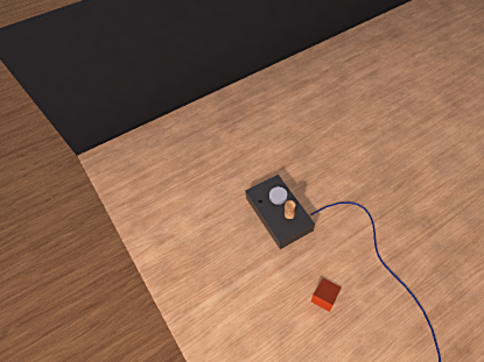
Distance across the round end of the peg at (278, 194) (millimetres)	40
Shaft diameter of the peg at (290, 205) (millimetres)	22
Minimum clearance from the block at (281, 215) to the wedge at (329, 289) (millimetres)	101
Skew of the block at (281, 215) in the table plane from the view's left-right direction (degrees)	62
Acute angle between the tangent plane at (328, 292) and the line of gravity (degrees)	49
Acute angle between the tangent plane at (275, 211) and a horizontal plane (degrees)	0
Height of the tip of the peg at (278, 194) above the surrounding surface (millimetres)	10
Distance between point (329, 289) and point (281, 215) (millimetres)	185
